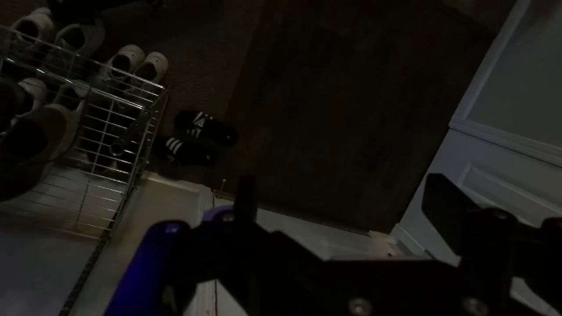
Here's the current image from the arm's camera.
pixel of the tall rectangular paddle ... tall rectangular paddle not visible
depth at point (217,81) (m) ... 1.42
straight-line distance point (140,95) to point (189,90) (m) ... 0.21
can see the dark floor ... yes
